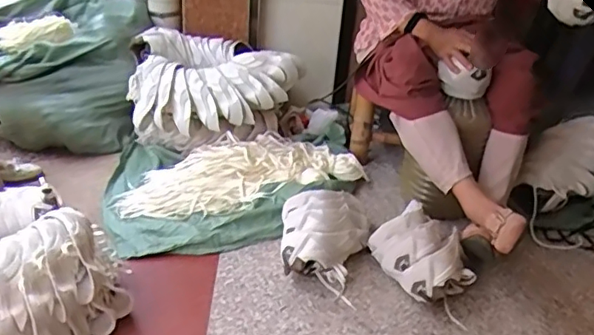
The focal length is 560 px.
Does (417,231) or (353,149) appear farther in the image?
(353,149)

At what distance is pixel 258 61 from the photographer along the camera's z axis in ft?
4.960

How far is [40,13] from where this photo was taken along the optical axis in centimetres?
188.6

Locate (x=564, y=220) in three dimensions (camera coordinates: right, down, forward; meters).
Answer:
(0.709, 0.139, 1.509)

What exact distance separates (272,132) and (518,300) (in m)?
0.760

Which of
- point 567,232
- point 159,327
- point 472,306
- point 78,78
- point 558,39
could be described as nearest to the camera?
point 159,327

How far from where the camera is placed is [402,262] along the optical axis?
1.206 metres

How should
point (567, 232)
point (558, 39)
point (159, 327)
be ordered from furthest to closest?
1. point (558, 39)
2. point (567, 232)
3. point (159, 327)

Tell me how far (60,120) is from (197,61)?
498 millimetres

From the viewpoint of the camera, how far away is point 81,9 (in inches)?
74.28

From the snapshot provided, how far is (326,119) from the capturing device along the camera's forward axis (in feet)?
5.585

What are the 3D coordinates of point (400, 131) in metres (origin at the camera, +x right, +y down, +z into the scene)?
(0.247, -0.086, 1.347)

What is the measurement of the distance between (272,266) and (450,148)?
0.492m

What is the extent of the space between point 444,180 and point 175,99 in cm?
73.4

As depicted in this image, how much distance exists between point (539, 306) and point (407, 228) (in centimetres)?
34.2

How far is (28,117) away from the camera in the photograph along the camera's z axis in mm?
1752

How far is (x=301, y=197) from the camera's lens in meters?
1.292

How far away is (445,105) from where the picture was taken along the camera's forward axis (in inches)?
52.36

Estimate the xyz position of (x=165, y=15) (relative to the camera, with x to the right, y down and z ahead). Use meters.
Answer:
(-0.399, -0.463, 1.694)

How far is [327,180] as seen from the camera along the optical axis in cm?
150.9

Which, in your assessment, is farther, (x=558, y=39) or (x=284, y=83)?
(x=558, y=39)

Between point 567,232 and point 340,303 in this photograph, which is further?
point 567,232

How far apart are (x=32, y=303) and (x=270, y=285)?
1.636 feet
